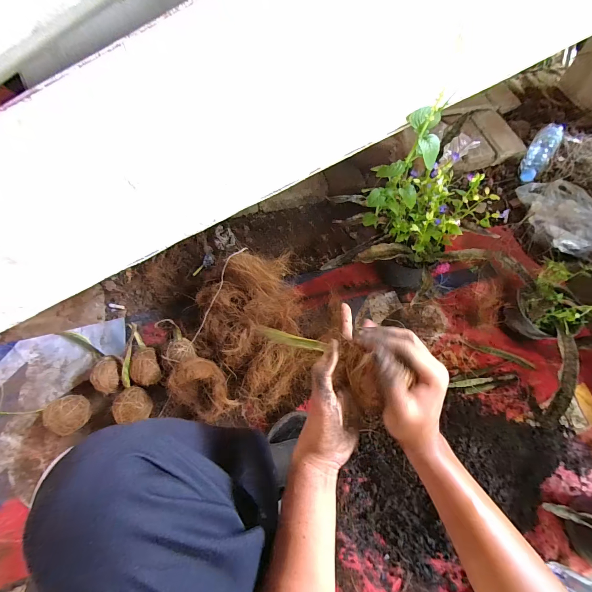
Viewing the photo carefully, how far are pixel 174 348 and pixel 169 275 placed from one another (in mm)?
237

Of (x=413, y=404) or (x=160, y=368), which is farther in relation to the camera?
(x=160, y=368)

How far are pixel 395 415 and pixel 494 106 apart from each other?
1.23 meters

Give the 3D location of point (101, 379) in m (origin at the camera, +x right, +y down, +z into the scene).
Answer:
(-0.391, 0.167, 0.595)

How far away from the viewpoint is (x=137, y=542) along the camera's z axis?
235mm

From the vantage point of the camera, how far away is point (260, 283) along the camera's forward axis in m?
0.61

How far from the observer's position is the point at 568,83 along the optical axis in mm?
1123

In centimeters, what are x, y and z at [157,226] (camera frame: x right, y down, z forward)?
(-23.3, -11.7, 49.6)

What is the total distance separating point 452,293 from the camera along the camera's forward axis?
73.9 cm

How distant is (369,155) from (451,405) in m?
0.67

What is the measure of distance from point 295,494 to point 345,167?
0.81 m

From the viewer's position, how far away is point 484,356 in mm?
687

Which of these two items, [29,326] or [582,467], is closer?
[582,467]

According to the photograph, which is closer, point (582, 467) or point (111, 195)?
point (111, 195)

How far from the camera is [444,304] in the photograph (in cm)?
73.1

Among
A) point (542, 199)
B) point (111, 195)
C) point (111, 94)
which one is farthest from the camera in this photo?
point (542, 199)

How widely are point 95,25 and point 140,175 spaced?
1.252ft

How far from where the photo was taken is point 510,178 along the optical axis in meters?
0.89

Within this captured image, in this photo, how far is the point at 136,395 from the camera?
58.2 cm

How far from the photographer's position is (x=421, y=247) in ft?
1.87

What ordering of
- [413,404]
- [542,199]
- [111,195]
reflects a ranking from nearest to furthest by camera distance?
[413,404]
[111,195]
[542,199]

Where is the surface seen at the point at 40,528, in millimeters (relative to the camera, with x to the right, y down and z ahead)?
(-185, 168, 214)

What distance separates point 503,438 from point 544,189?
72.1cm
